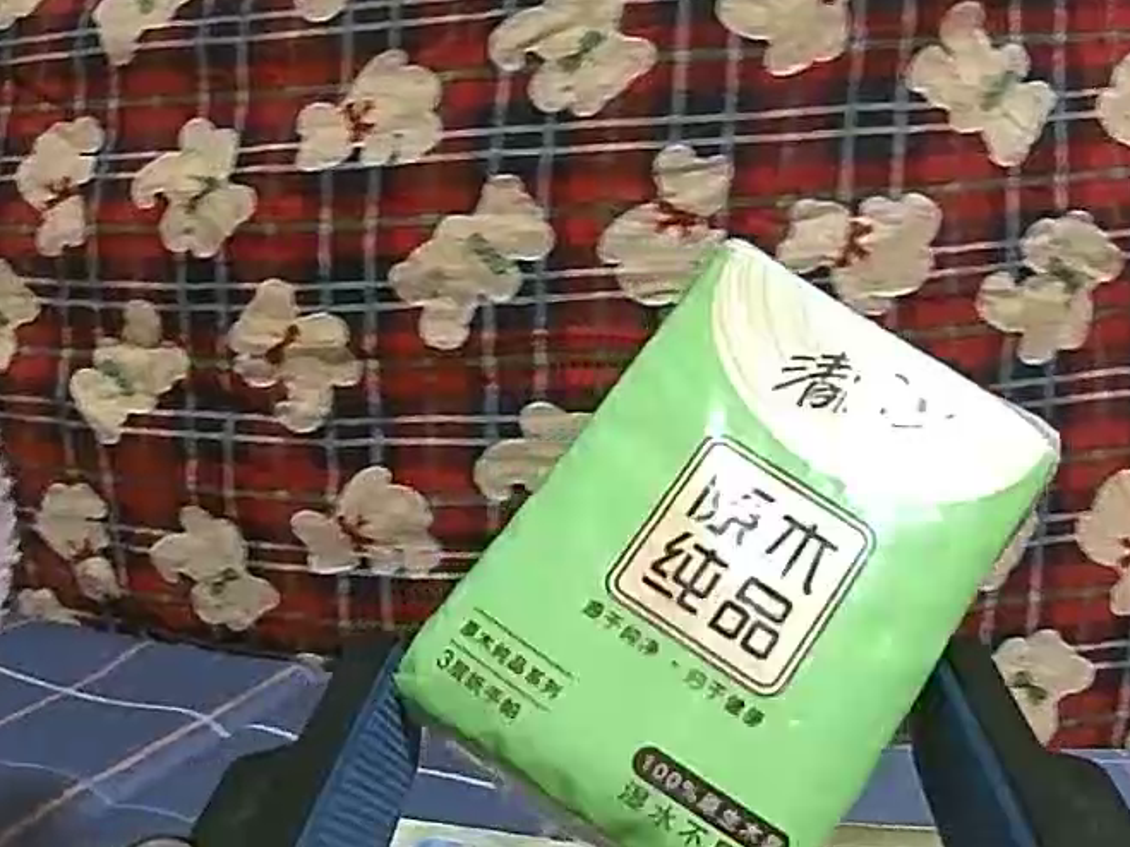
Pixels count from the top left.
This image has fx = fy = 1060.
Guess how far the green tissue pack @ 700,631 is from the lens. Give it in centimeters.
10.6 cm
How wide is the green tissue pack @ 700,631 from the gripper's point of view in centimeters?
4.6 cm
